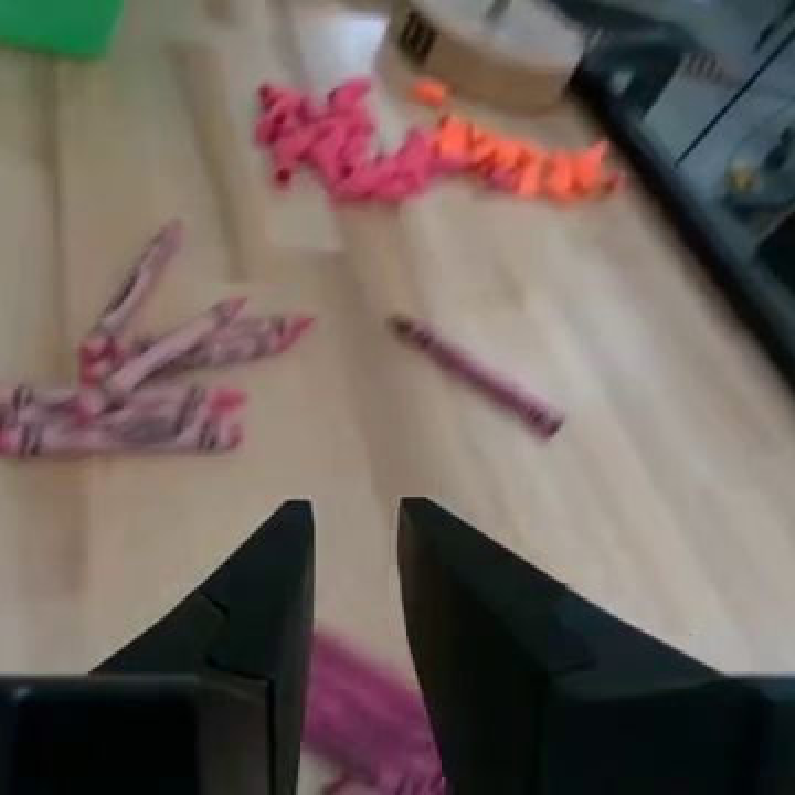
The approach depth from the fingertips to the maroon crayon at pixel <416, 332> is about 22.8 centimetres.
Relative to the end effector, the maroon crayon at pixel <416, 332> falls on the right.
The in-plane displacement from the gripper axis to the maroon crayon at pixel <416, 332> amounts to 4.4 centimetres right and 3.1 centimetres down.
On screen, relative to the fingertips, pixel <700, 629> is lower.
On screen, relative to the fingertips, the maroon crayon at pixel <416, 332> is higher.
